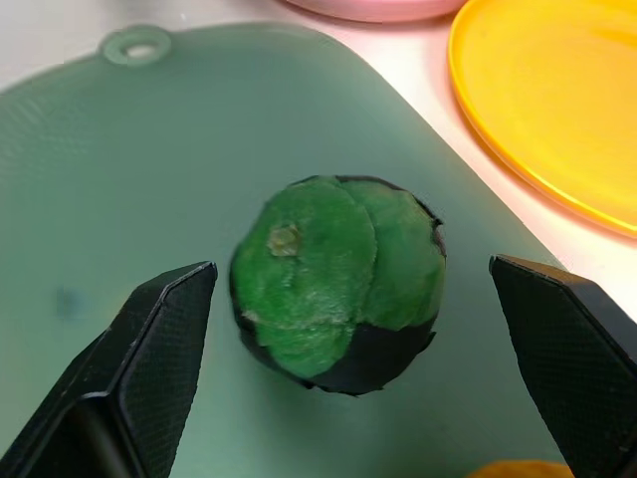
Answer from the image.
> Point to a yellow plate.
(558, 99)
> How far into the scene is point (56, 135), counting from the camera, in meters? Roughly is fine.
0.18 metres.
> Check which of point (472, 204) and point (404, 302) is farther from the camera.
Point (472, 204).
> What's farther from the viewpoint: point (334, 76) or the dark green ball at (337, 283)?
Point (334, 76).
